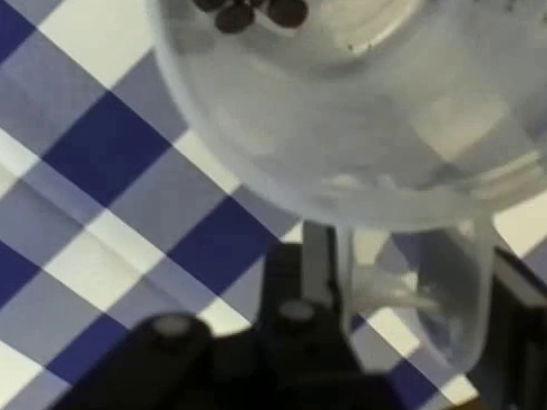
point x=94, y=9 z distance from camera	0.336 m
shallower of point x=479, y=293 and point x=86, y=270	point x=479, y=293
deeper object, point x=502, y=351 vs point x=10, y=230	point x=10, y=230
